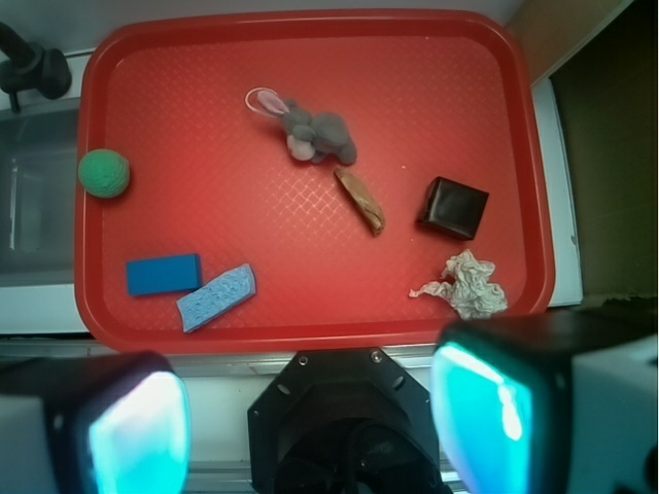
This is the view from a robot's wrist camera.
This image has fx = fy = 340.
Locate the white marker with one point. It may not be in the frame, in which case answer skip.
skip

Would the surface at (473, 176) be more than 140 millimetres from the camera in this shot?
Yes.

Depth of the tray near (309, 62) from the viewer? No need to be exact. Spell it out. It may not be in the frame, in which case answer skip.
Three hundred eight millimetres.

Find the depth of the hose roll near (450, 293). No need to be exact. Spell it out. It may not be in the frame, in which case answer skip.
skip

